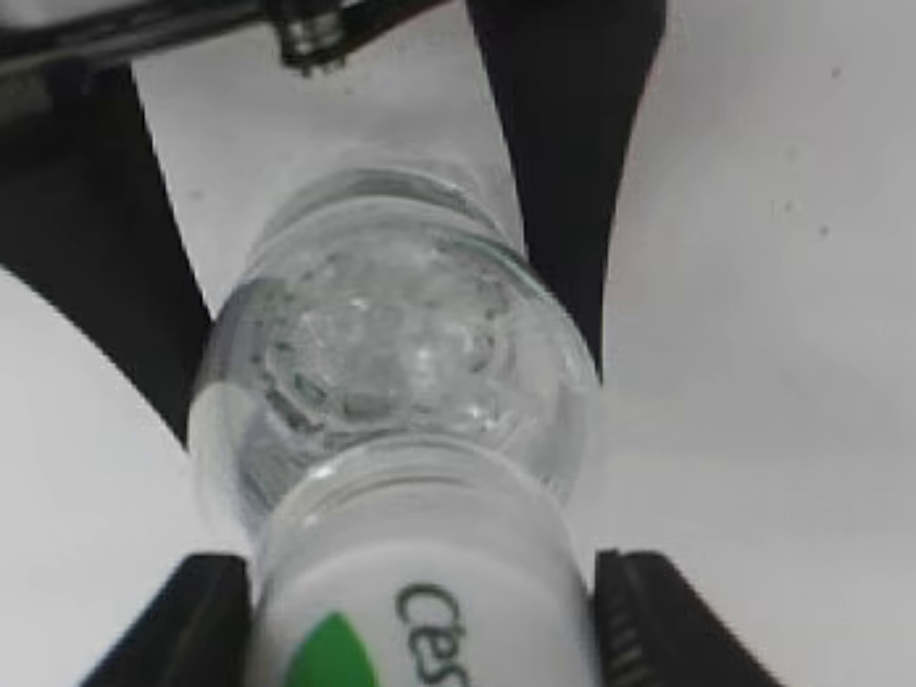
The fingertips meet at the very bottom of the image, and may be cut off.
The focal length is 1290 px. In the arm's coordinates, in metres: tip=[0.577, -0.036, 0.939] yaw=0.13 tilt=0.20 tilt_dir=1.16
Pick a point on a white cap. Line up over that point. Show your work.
White cap: pixel (422, 669)
Where the gripper would land: (425, 653)
Error right in the picture: about -0.002 m
Error up in the picture: about 0.007 m
Picture right, in the arm's axes = (cos(yaw), sin(yaw)) = (cos(0.13), sin(0.13)) = (0.992, 0.130)
Picture up, in the arm's axes = (-sin(yaw), cos(yaw)) = (-0.130, 0.992)
Move = error right * picture right + error up * picture up = -0.002 * (0.992, 0.130) + 0.007 * (-0.130, 0.992) = (-0.003, 0.007) m
New position = tip + move = (0.577, -0.036) + (-0.003, 0.007) = (0.574, -0.029) m
Length of the move = sqrt((-0.003)^2 + 0.007^2) = 0.008 m
Lined up already (within 0.02 m)? 0.008 < 0.02, so yes
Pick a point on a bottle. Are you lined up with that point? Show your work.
Bottle: pixel (393, 411)
Where the gripper would land: (425, 653)
Error right in the picture: about 0.001 m
Error up in the picture: about 0.013 m
Picture right, in the arm's axes = (cos(yaw), sin(yaw)) = (cos(0.13), sin(0.13)) = (0.992, 0.130)
Picture up, in the arm's axes = (-sin(yaw), cos(yaw)) = (-0.130, 0.992)
Move = error right * picture right + error up * picture up = 0.001 * (0.992, 0.130) + 0.013 * (-0.130, 0.992) = (-0.001, 0.013) m
New position = tip + move = (0.577, -0.036) + (-0.001, 0.013) = (0.576, -0.023) m
Length of the move = sqrt((-0.001)^2 + 0.013^2) = 0.013 m
Lined up (within 0.02 m)? 0.013 < 0.02, so yes
